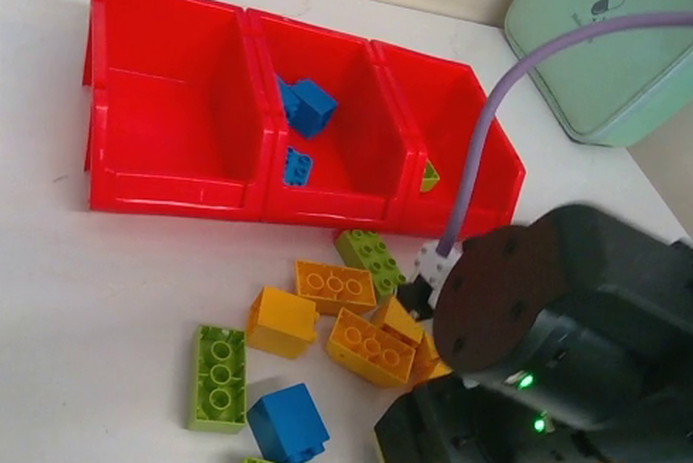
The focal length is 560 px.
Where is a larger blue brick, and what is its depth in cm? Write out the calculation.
Position in the image: (284, 421)
Opposite edges: (273, 392), (302, 461)
Size in pixels = √((302 - 273)² + (461 - 392)²) = 75 px
Actual size ≈ 4.4 cm
Distance = focal length · actual size / size in pixels = 560 · 4.4 / 75 = 32.9 cm
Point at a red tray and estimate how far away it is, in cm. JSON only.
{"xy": [191, 133], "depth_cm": 46.3}
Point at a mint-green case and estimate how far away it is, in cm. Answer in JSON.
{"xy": [613, 88], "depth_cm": 67.4}
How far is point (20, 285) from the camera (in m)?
0.342
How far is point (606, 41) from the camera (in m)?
0.679
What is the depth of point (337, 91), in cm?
52.6
